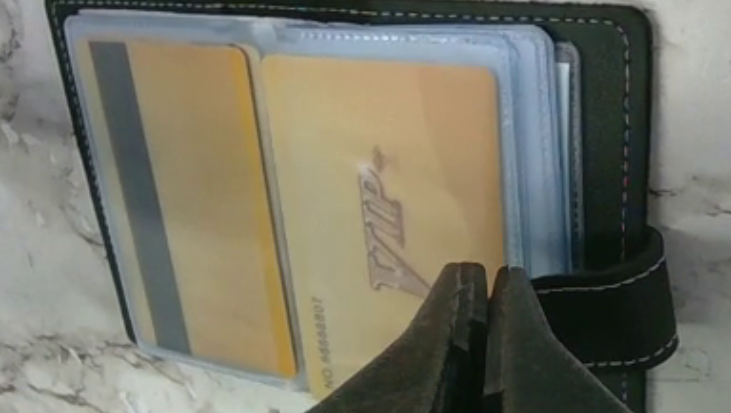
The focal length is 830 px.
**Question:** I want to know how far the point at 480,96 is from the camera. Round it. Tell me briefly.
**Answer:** Somewhere near 16 cm.

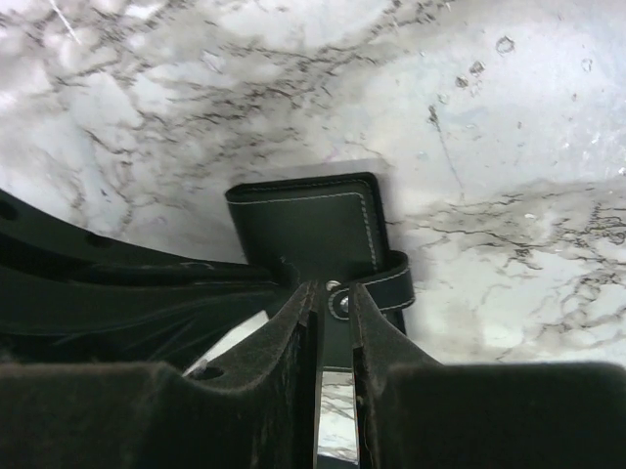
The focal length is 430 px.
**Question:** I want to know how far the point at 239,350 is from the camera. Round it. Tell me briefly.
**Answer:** Somewhere near 9 cm.

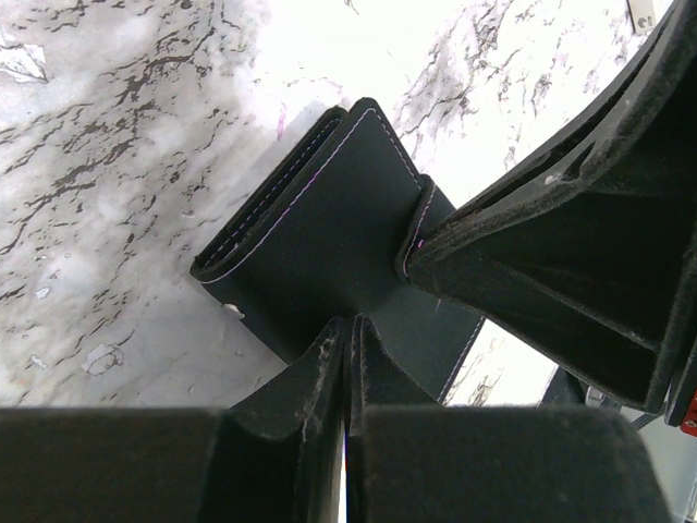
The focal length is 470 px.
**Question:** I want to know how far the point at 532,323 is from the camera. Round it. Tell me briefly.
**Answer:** Somewhere near 13 cm.

